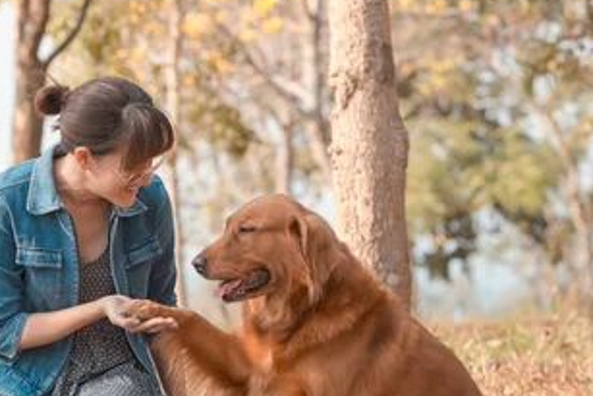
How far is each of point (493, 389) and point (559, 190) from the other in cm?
2358

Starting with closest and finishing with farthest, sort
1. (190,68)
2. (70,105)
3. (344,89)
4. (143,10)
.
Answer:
(70,105), (344,89), (143,10), (190,68)

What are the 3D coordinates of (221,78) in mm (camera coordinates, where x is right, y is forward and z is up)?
(-1191, 20602, 1892)

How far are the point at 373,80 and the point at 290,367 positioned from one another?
239 cm

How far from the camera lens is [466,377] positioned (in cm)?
474

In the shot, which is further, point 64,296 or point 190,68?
point 190,68

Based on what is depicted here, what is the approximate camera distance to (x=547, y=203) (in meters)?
29.9

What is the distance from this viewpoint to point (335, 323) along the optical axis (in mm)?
4611

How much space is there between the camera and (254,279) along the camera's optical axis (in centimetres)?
459

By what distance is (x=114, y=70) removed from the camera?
1687cm

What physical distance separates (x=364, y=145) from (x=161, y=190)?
6.01 ft

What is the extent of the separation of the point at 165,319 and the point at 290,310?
461 millimetres

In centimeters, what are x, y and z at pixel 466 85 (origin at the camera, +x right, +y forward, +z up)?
(368, 2825, 243)

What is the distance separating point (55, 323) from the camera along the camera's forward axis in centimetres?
457

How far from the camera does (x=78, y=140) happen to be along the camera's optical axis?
4.56 metres

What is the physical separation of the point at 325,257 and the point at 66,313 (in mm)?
933

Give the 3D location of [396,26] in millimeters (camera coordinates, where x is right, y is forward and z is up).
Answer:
(1881, 24449, 3218)

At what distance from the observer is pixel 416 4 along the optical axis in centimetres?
2212

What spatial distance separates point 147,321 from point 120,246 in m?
0.50

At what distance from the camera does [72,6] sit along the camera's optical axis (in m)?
14.5

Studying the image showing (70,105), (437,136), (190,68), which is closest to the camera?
(70,105)

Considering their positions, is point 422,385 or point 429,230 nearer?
point 422,385
